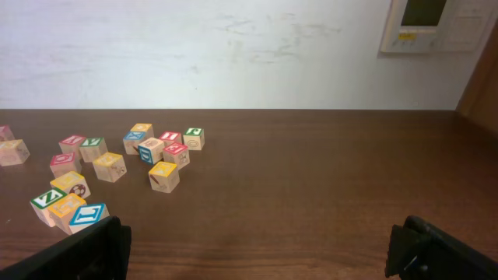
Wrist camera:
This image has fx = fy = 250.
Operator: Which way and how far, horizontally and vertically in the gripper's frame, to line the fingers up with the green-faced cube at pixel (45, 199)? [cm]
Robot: Go 24.3 cm left and 12.0 cm down.
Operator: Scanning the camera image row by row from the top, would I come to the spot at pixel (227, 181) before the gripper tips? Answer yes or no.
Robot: Yes.
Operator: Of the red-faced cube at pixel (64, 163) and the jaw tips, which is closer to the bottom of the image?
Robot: The jaw tips are closer to the bottom edge than the red-faced cube at pixel (64, 163).
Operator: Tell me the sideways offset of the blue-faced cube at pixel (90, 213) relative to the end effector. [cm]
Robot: Roughly 17.8 cm left.
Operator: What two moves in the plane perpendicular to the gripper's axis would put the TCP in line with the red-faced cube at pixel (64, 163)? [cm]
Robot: It's 26.8 cm left and 11.3 cm down.
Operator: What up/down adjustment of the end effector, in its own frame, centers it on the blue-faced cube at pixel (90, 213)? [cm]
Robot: The gripper should go 12.3 cm down.
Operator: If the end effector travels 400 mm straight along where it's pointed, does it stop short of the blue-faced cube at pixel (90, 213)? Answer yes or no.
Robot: no
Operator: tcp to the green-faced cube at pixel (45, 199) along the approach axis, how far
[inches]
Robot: Close to 6.7 in.
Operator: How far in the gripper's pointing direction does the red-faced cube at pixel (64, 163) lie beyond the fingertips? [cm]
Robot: Looks like 24.4 cm.
